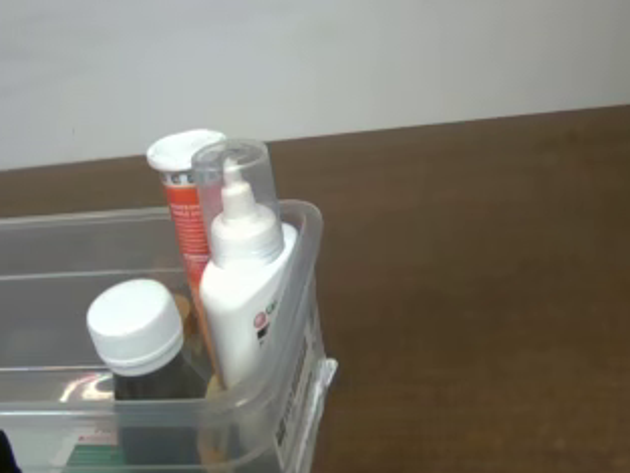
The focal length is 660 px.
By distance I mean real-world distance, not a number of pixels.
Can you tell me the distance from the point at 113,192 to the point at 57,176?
9.2 centimetres

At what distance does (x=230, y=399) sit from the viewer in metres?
0.22

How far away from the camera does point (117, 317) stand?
0.22 metres

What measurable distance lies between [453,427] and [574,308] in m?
0.11

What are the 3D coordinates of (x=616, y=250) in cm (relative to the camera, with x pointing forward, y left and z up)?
(39.5, -18.5, -0.9)

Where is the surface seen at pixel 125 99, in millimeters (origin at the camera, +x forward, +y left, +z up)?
(638, 184, 133)

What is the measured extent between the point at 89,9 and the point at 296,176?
24.9 centimetres

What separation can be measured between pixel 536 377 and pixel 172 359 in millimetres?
184

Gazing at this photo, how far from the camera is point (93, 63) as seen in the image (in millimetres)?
622

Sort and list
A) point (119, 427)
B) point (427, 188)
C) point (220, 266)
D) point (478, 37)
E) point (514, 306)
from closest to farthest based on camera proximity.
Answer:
point (119, 427)
point (220, 266)
point (514, 306)
point (427, 188)
point (478, 37)

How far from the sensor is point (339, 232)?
0.47m

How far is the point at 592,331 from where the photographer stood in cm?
34.1

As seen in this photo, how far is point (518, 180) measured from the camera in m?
0.49

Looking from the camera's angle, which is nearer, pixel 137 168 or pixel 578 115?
pixel 578 115

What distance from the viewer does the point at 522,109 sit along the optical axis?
0.59 meters

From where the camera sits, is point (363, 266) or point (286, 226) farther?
point (363, 266)

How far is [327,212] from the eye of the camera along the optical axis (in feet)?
1.62

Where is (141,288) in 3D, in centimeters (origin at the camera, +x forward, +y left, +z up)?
(23.3, 6.1, -1.8)

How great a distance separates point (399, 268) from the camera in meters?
0.42

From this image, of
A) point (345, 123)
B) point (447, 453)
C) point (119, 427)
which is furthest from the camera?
point (345, 123)

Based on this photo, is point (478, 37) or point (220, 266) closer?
point (220, 266)

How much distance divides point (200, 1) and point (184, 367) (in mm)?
432

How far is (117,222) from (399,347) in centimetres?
16.1
